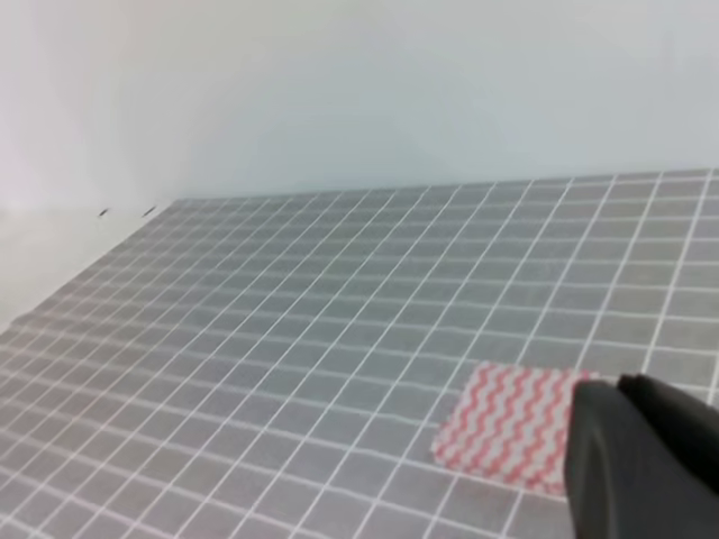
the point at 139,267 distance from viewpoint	0.95 m
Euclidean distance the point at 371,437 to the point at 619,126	0.42 m
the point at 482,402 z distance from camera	0.52 m
